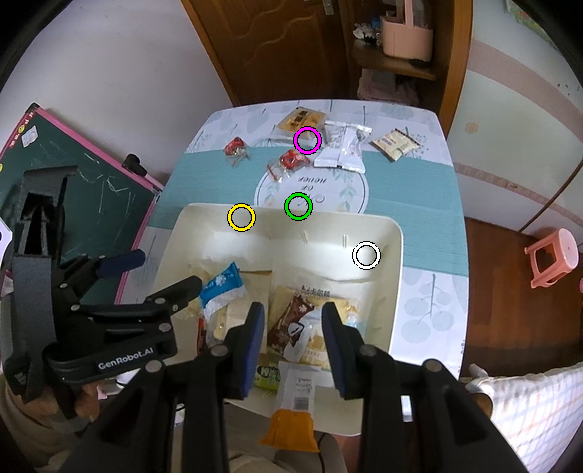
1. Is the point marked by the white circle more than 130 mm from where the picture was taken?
Yes
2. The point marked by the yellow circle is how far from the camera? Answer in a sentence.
It's roughly 322 mm from the lens.
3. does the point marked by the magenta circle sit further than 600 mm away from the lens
No
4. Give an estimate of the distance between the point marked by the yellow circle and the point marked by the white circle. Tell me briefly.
Around 194 mm, point to point.
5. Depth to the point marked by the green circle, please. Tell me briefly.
Roughly 377 mm from the viewpoint.
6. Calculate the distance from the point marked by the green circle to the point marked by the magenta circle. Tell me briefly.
Close to 154 mm.
